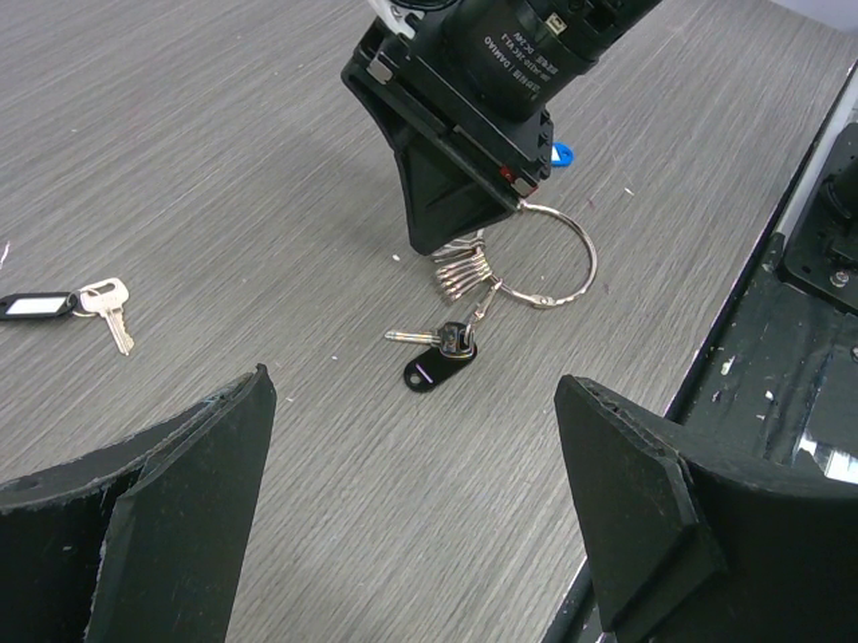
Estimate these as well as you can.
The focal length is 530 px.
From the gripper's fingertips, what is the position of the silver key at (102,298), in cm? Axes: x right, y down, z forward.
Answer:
(-18.9, -3.4, 15.7)
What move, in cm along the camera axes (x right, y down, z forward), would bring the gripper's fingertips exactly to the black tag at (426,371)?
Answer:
(0.1, 0.9, 15.4)
